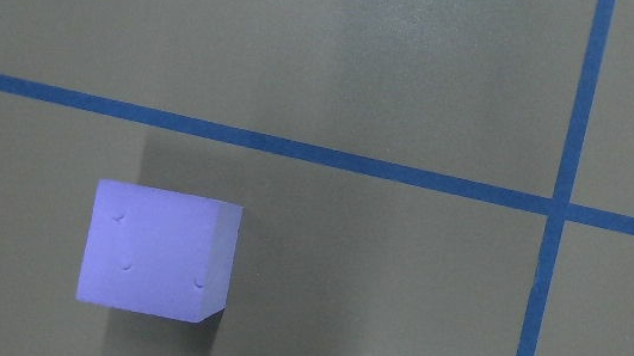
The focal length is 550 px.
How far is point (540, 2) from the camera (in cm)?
32.1
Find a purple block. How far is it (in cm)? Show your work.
Pixel: (159, 252)
Opposite edges: (88, 238), (231, 266)
Span in the image = √((231 − 88)² + (266 − 238)²) = 146 px
Physical span ≈ 7.6 cm
Depth = focal length × physical span / span in the image = 550 × 7.6 / 146 = 28.6 cm
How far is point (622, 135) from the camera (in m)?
0.316
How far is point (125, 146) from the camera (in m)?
0.330
